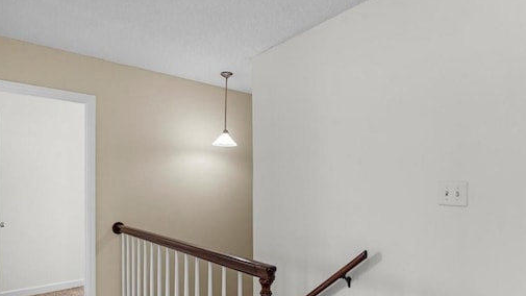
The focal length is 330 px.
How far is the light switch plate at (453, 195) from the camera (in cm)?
161.2
